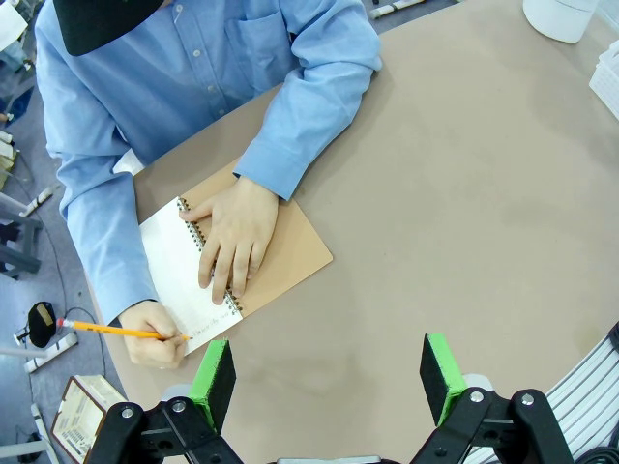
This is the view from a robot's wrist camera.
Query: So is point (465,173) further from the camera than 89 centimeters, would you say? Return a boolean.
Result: False
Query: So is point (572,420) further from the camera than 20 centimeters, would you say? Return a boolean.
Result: True
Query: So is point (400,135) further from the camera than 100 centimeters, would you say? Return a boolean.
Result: False
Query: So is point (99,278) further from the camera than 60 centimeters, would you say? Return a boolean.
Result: False
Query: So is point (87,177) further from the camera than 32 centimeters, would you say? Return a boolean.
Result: True
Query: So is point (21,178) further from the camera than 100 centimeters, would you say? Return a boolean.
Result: True
